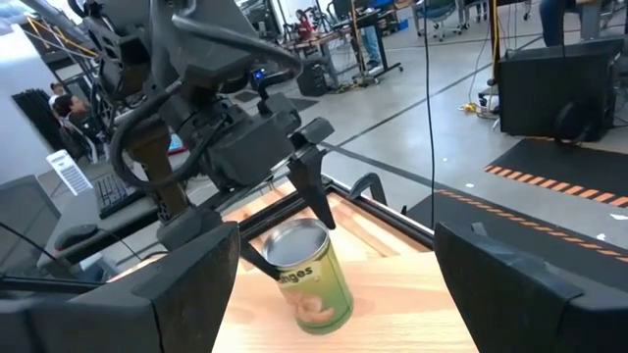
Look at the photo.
fingertip-to-can lid at column 297, row 239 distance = 21.4 cm.
